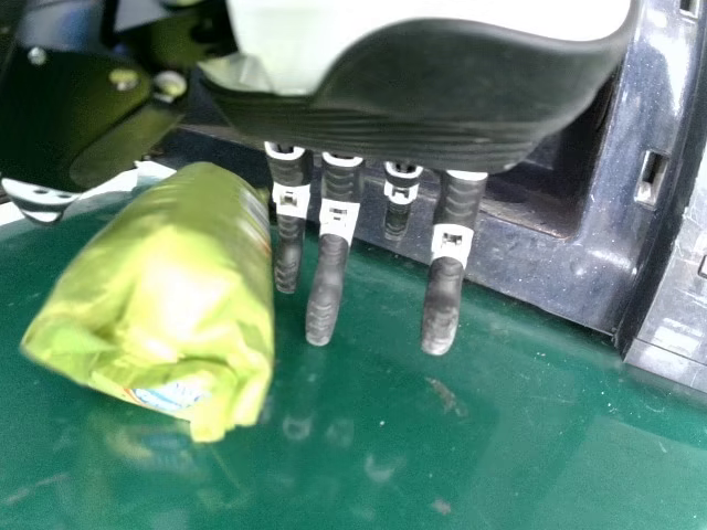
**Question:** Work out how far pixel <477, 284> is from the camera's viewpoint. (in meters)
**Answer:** 0.202

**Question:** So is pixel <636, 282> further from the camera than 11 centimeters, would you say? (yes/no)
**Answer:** yes

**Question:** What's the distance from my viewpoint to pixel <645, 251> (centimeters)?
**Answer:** 16.2

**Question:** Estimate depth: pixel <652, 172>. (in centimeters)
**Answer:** 15.4

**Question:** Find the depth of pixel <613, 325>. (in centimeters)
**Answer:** 17.5

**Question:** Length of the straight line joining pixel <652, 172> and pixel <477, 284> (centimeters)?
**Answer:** 10.3

